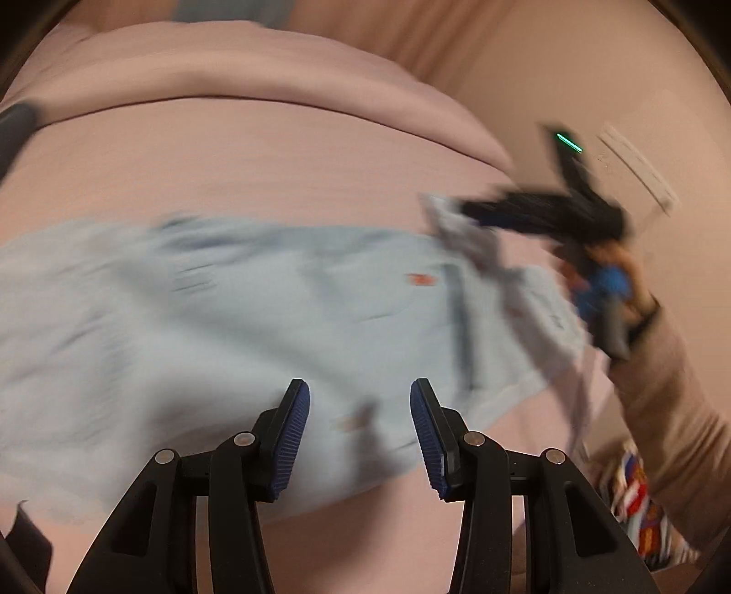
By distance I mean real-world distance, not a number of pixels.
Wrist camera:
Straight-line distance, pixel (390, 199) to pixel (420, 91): 0.596 metres.
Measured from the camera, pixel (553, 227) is 0.182 metres away.
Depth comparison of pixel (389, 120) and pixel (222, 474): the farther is pixel (389, 120).
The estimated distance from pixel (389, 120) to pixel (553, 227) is 0.469 metres.
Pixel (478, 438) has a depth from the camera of 0.080 metres.
